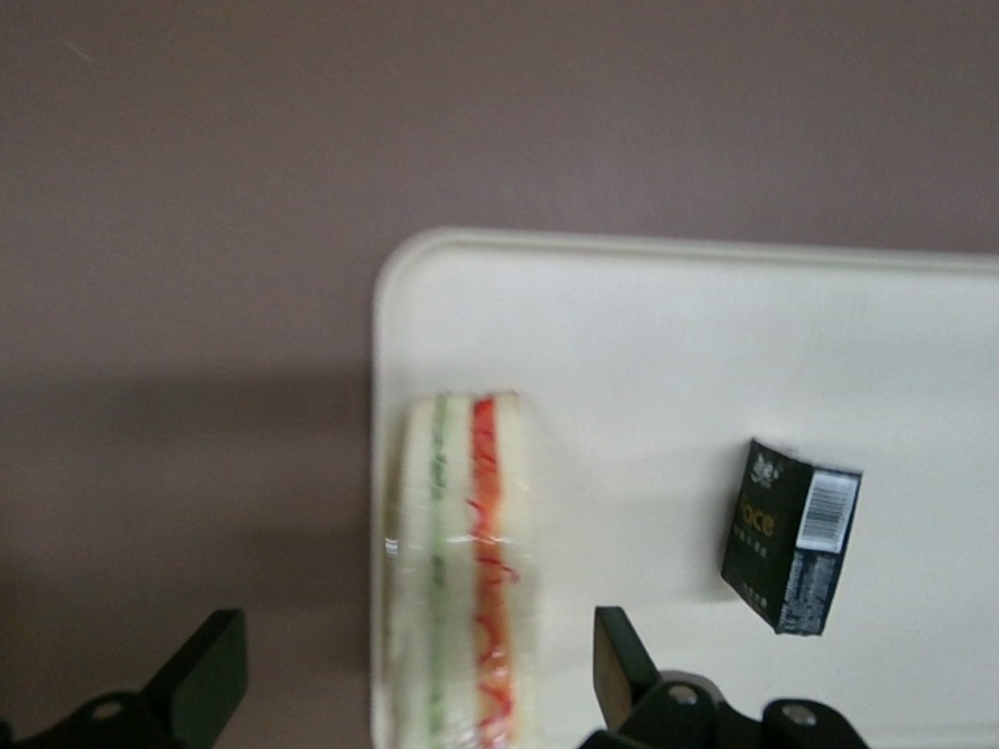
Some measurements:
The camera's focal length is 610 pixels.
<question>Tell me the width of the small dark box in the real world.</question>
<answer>Roughly 2.1 inches.</answer>
